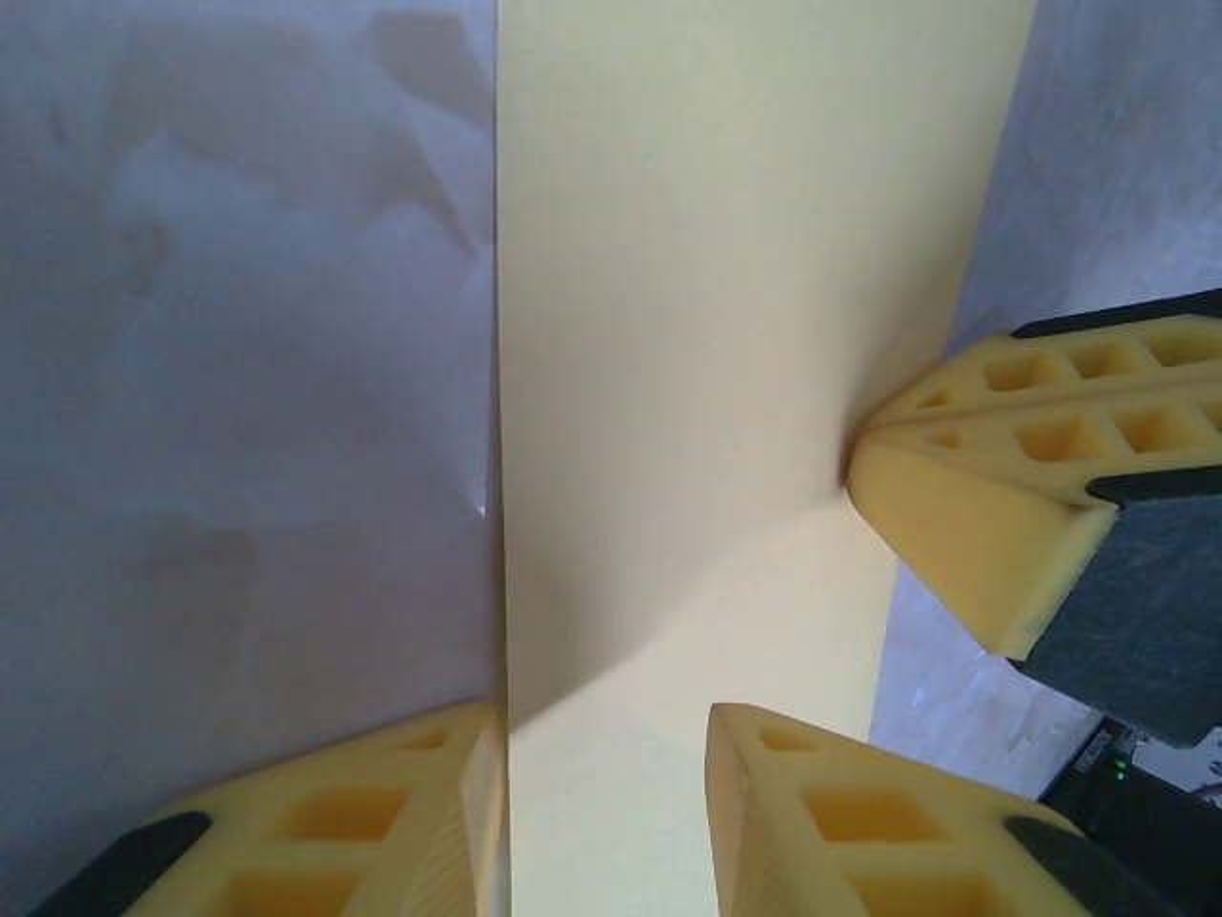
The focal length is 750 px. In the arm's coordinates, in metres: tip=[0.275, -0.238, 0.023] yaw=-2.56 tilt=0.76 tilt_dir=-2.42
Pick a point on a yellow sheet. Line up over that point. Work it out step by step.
Yellow sheet: at (739, 191)
Where the gripper would land: (554, 702)
Error right in the image ≈ 0.030 m
Error up in the image ≈ 0.064 m
Image right, in the arm's axes = (cos(yaw), sin(yaw)) = (cos(-2.56), sin(-2.56)) = (-0.836, -0.549)
Image up, in the arm's axes = (-sin(yaw), cos(yaw)) = (0.549, -0.836)
Move = error right * image right + error up * image up = 0.030 * (-0.836, -0.549) + 0.064 * (0.549, -0.836) = (0.010, -0.070) m
Target = tip + move = (0.275, -0.238) + (0.010, -0.070) = (0.285, -0.308) m
Distance to move = sqrt(0.010^2 + (-0.070)^2) = 0.071 m
Lined up before the move (within 0.02 m)? 0.071 >= 0.02, so no
